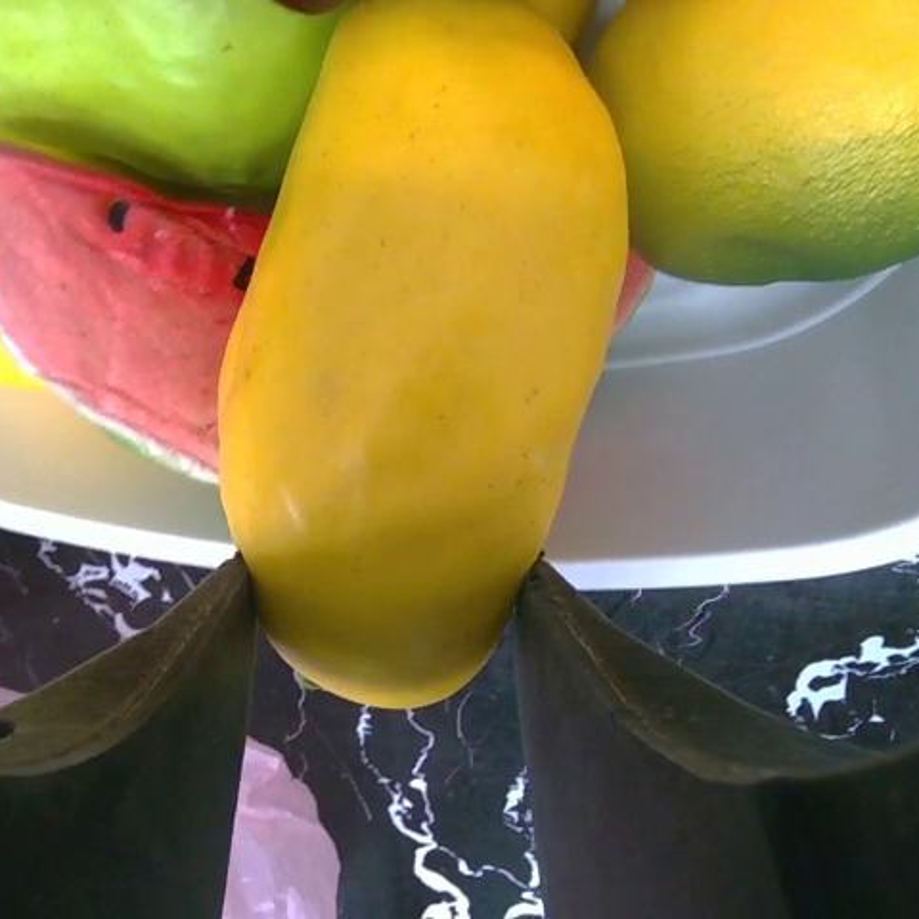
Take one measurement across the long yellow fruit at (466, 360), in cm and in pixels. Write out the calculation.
Actual size ≈ 5.5 cm
Opposite edges: (247, 289), (589, 400)
Size in the image = √((589 − 247)² + (400 − 289)²) = 360 px
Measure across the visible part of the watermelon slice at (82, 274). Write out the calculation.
Actual size ≈ 3.8 cm
Opposite edges: (54, 386), (108, 177)
Size in the image = √((108 − 54)² + (386 − 177)²) = 216 px
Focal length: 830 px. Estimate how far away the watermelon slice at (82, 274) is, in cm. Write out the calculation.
Depth = focal length × actual size ÷ size in the image = 830 × 3.8 ÷ 216 = 14.6 cm
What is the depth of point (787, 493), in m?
0.163
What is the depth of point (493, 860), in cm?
36.5
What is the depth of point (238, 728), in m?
0.117
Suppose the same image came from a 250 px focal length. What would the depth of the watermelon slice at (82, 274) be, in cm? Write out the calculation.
Depth = focal length × actual size ÷ size in the image = 250 × 3.8 ÷ 216 = 4.4 cm
